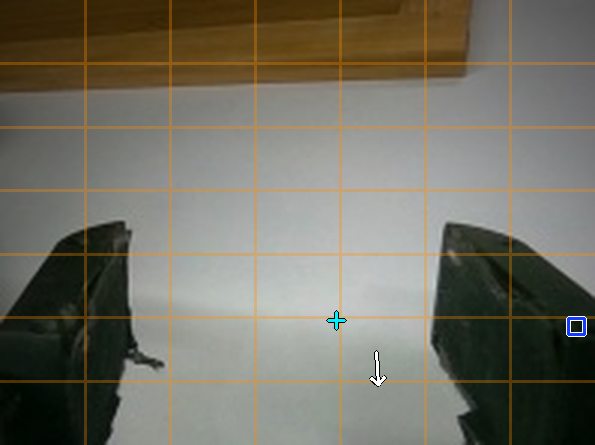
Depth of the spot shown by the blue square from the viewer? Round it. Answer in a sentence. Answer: The camera is 7 cm from the spot shown by the blue square.
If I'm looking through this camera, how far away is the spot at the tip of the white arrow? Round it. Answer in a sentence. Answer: Its depth is about 14 cm.
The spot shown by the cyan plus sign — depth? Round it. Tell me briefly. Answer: About 15 cm.
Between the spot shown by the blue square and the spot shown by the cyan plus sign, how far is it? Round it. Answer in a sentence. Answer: They're about 8 cm apart.
